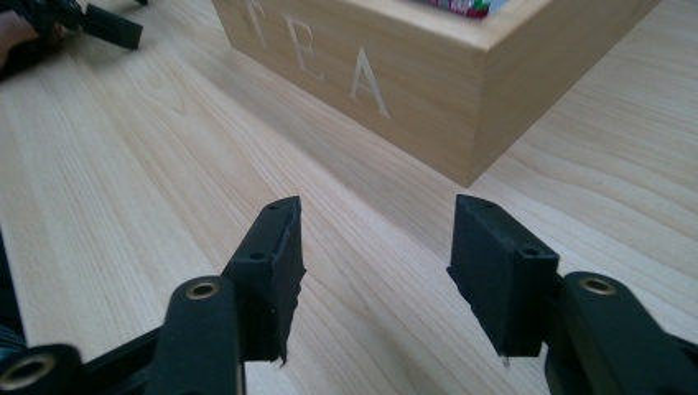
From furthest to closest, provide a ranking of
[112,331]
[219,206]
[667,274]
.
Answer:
[219,206] > [112,331] > [667,274]

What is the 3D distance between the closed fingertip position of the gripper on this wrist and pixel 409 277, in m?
0.05

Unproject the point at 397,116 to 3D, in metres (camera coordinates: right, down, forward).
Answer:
(0.025, -0.041, 0.179)

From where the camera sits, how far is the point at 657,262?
14.0cm

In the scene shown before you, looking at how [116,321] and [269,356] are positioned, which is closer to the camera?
[269,356]

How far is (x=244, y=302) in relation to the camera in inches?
2.80

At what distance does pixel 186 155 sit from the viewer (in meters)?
0.22

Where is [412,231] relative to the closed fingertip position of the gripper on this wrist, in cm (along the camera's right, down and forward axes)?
(2.1, 0.9, 5.3)

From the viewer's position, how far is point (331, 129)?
21.5 centimetres

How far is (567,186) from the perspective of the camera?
0.548ft

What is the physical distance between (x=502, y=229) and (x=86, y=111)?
1.016 ft

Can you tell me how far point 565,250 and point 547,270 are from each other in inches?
3.72

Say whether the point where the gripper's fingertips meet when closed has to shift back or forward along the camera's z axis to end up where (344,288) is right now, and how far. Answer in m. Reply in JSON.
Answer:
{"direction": "forward", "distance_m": 0.042}

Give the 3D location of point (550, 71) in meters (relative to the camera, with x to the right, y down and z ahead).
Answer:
(0.095, -0.059, 0.167)

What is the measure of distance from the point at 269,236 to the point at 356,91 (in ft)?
0.43

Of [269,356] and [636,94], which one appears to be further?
[636,94]

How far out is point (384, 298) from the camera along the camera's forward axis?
0.15 meters

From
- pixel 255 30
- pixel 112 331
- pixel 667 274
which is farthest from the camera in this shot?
pixel 255 30

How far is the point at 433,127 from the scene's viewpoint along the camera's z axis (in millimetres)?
164

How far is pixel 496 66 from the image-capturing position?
128 mm

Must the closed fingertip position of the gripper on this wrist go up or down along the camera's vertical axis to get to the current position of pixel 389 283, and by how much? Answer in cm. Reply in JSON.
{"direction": "down", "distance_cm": 3.0}

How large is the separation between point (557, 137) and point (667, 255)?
0.07 meters

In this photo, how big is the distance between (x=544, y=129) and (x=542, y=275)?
145 millimetres

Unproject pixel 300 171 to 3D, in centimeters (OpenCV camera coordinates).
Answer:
(-2.7, -1.4, 19.9)

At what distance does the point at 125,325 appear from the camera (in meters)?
0.16

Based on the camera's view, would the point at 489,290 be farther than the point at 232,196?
No

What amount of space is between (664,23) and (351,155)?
0.22 metres
